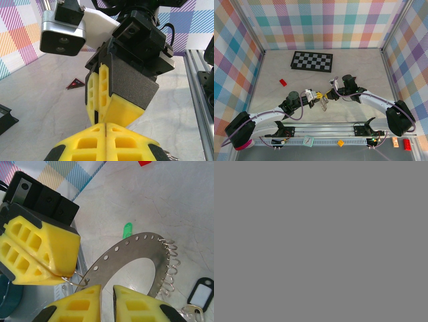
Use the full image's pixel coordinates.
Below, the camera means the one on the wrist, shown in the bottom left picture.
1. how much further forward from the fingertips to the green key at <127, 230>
~215 millimetres
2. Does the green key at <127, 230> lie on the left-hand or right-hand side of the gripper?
right
